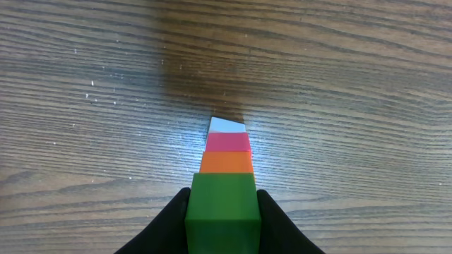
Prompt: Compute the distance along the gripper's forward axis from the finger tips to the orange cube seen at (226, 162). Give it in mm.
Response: about 12 mm

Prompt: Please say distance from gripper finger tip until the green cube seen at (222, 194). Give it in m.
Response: about 0.016 m

